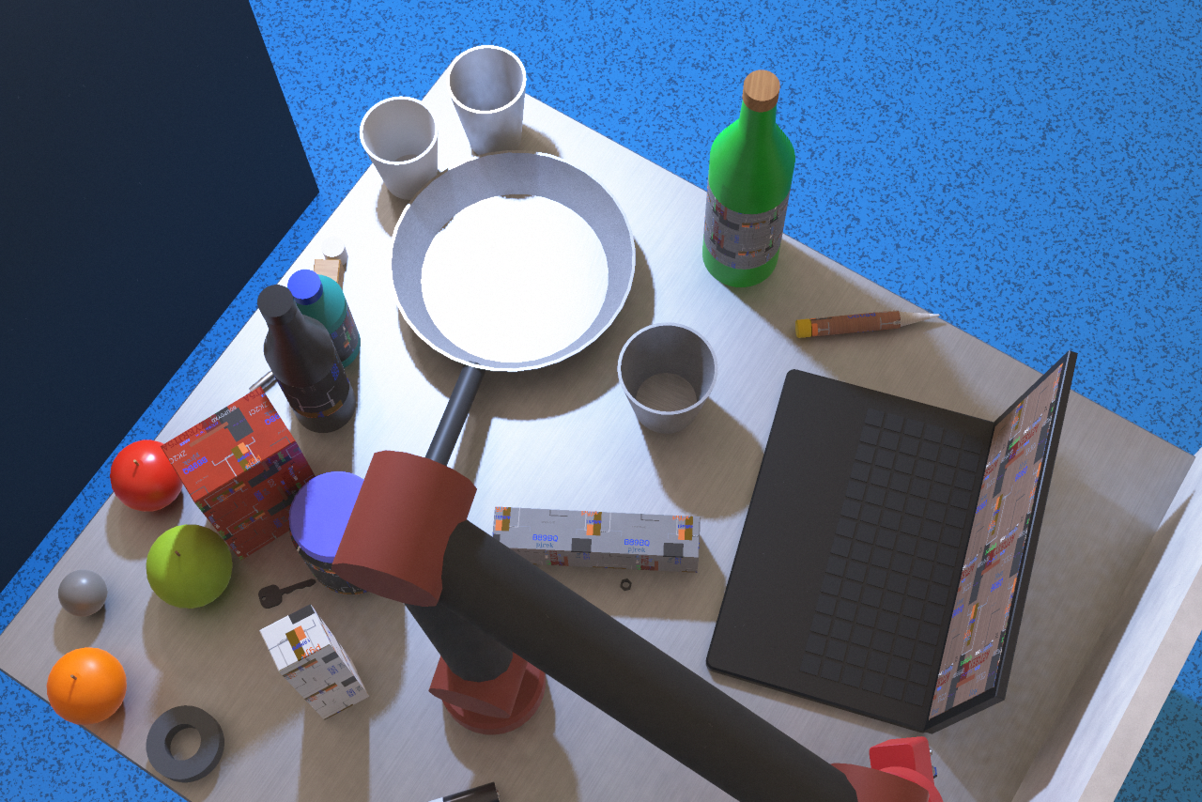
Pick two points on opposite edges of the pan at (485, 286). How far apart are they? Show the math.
Real size ≈ 21.7 cm
Edges: (412, 199), (551, 364)
Size in the image = sqrt((551 - 412)^2 + (364 - 199)^2) = 216 px
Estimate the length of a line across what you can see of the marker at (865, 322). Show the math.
Real size ≈ 14.1 cm
Edges: (795, 329), (938, 315)
Size in the image = sqrt((938 - 795)^2 + (329 - 315)^2) = 144 px
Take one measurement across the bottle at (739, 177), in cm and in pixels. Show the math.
Real size ≈ 7.4 cm
Edges: (708, 174), (791, 182)
Size in the image = sqrt((791 - 708)^2 + (182 - 174)^2) = 83 px
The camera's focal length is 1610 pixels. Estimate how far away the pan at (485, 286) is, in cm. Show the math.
Depth = focal length * real size / size in the image = 1610 * 21.7 / 216 = 161.7 cm
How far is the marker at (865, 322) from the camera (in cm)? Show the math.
Depth = focal length * real size / size in the image = 1610 * 14.1 / 144 = 157.6 cm
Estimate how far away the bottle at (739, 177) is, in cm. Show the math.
Depth = focal length * real size / size in the image = 1610 * 7.4 / 83 = 143.5 cm
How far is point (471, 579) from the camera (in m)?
1.02
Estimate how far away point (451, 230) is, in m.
1.62
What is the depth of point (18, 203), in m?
1.73
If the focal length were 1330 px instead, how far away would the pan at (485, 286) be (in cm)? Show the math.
Depth = focal length * real size / size in the image = 1330 * 21.7 / 216 = 133.6 cm
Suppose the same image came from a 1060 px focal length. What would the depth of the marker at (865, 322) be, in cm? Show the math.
Depth = focal length * real size / size in the image = 1060 * 14.1 / 144 = 103.8 cm
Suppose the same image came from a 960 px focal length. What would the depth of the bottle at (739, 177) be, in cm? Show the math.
Depth = focal length * real size / size in the image = 960 * 7.4 / 83 = 85.6 cm
